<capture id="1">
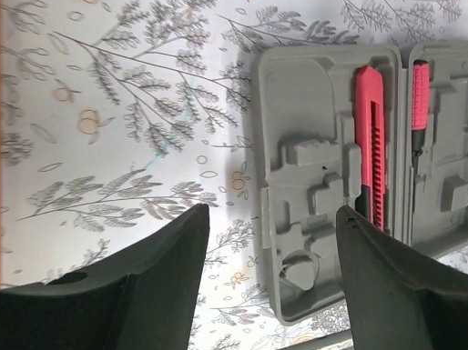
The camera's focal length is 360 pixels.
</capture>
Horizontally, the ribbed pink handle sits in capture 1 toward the right.
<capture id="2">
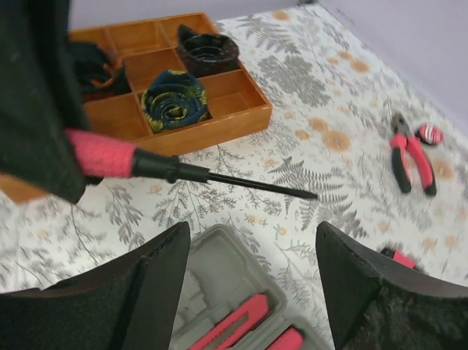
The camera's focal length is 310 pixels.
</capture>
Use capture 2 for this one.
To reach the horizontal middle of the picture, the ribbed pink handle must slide right.
